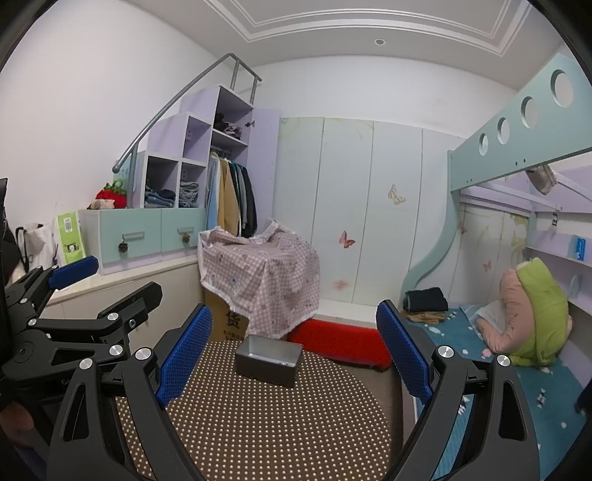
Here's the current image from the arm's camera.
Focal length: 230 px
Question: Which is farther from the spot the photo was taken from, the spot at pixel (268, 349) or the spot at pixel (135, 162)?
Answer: spot at pixel (135, 162)

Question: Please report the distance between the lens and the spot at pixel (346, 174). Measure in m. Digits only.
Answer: 1.66

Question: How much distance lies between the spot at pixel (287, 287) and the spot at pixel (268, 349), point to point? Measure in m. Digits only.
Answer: 0.82

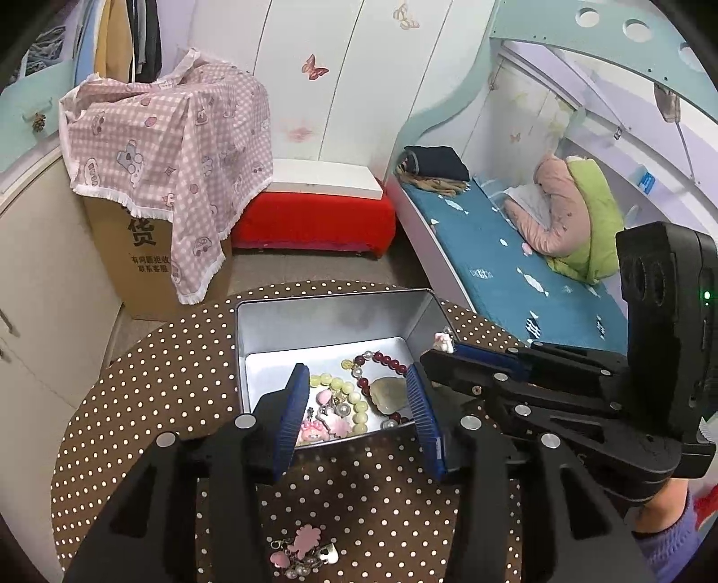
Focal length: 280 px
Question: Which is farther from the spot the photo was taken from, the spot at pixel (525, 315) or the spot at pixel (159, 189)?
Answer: spot at pixel (525, 315)

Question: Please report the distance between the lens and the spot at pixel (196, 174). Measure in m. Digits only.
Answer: 0.52

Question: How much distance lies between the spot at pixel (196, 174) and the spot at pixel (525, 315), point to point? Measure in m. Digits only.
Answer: 1.03

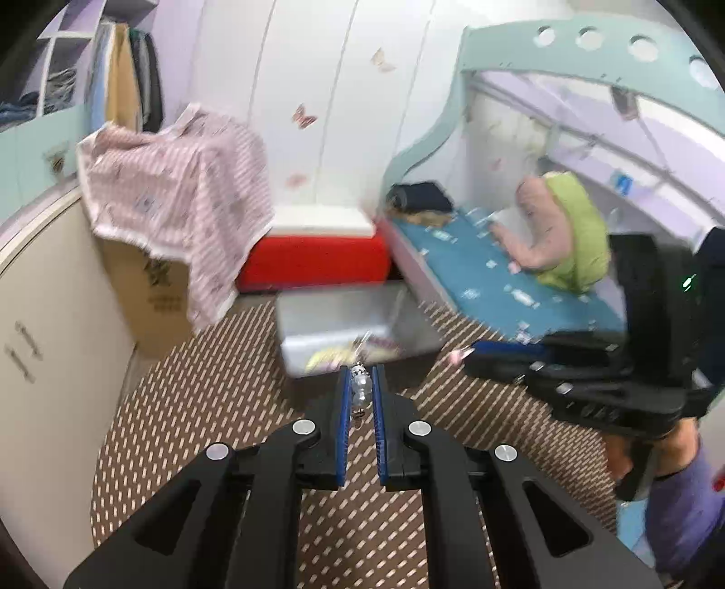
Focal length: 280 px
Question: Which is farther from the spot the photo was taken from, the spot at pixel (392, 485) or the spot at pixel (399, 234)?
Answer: spot at pixel (399, 234)

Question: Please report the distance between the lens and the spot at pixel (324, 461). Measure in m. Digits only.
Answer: 0.07

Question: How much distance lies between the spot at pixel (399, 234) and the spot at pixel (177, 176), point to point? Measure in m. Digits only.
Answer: 1.03

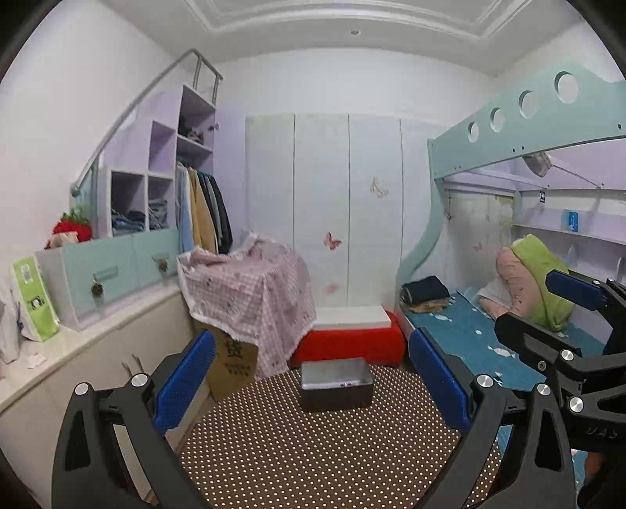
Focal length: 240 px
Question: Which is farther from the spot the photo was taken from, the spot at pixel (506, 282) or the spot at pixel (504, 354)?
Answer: spot at pixel (506, 282)

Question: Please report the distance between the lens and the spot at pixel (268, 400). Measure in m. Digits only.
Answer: 0.46

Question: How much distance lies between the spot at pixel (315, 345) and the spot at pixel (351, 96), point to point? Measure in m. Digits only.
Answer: 1.84

